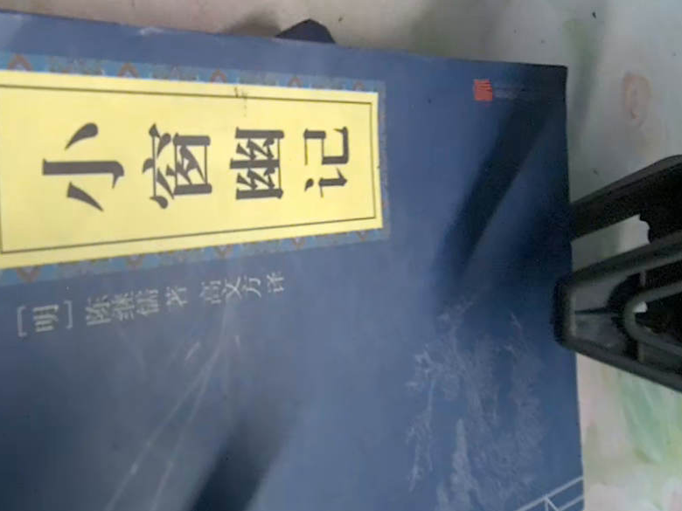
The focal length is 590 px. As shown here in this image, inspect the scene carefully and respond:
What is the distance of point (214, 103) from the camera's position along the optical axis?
0.110 meters

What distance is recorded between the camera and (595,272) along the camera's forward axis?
0.613 ft

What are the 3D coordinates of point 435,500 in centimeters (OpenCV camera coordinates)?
(2.0, 5.4, 15.5)

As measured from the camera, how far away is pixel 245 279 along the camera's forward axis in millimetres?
115

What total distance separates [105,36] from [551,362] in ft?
0.507

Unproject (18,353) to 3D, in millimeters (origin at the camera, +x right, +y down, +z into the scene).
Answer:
(-49, 14, 82)

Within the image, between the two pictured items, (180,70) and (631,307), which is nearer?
(180,70)

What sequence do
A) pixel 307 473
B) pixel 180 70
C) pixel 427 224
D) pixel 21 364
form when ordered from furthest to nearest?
pixel 427 224, pixel 307 473, pixel 180 70, pixel 21 364

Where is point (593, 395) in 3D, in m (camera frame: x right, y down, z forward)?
(0.089, 0.048, 0.257)

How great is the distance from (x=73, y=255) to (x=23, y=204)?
0.037ft

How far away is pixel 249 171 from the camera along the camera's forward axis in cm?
11.6

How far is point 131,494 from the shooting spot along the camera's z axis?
0.316 ft

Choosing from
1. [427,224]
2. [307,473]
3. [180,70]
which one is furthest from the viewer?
[427,224]

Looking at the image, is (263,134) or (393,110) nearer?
(263,134)

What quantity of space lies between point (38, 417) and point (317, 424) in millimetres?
60

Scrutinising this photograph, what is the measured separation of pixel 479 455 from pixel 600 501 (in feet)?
0.353

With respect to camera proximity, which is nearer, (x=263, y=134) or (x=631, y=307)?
(x=263, y=134)

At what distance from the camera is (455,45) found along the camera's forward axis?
217 mm

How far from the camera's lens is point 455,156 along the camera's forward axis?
0.529ft

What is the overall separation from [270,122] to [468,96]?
6.6 cm

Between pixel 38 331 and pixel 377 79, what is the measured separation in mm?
93

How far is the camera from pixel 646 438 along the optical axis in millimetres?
281

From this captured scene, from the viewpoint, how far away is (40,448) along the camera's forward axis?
85mm
